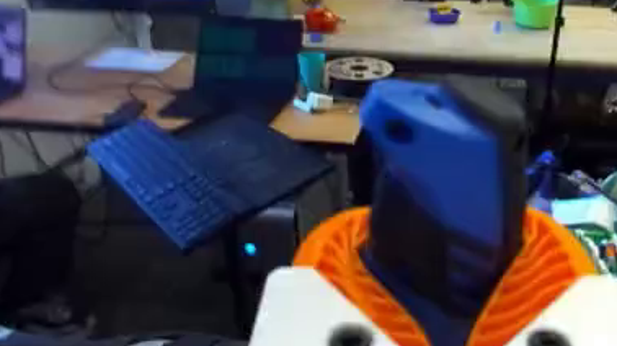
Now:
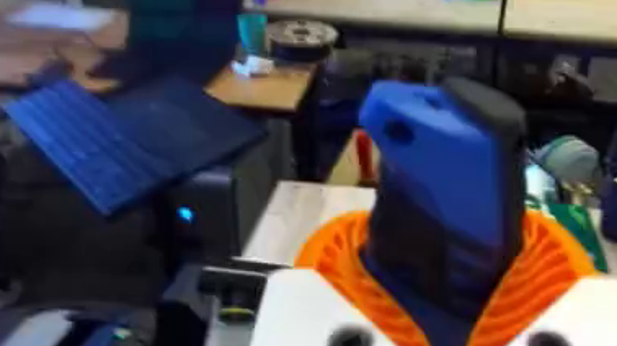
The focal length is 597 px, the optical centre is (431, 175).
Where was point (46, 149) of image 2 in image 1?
[126, 186]
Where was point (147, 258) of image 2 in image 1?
[210, 292]
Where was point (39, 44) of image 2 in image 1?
[115, 86]
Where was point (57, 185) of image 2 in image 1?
[125, 221]
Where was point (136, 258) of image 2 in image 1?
[199, 292]
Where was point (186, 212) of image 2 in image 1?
[251, 248]
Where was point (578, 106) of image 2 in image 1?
out of view
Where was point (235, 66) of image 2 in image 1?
[297, 102]
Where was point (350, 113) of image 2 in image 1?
hidden
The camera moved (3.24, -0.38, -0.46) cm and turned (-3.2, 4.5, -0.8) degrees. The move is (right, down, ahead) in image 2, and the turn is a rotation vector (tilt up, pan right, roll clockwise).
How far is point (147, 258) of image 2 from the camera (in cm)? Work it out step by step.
Same point in image 1: (210, 292)
Lens distortion: small
Corrected for the turn = (210, 292) rotated by (3.2, -4.5, 0.8) degrees = (156, 257)
Parallax in x = 156 − 147 = 9 px, too small to triangulate
Estimated depth ≈ 205.3 cm
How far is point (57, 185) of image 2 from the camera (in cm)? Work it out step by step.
Same point in image 1: (125, 221)
Lens distortion: small
Corrected for the turn = (125, 221) rotated by (3.2, -4.5, 0.8) degrees = (64, 184)
Parallax in x = 64 − 57 = 7 px, too small to triangulate
Estimated depth ≈ 236.8 cm
